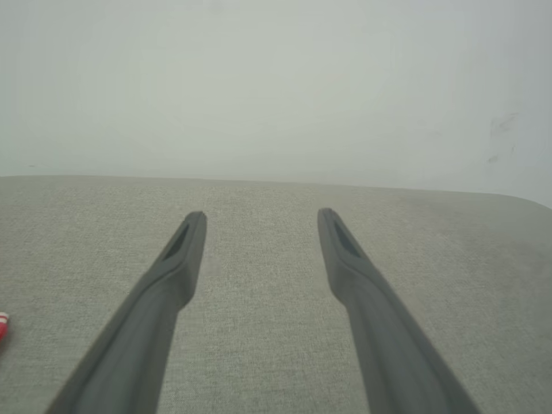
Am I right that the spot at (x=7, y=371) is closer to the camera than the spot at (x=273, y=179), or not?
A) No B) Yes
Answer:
B
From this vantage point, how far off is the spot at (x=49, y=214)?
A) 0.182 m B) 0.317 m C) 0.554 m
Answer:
B
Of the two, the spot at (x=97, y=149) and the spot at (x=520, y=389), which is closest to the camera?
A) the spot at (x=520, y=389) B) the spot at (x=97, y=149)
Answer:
A
